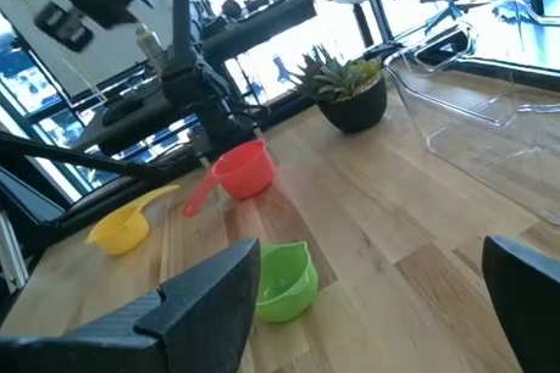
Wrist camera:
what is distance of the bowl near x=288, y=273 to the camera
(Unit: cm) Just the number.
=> 35.4
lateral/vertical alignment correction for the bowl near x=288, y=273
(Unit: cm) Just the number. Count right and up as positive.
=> (-5.4, -14.3)
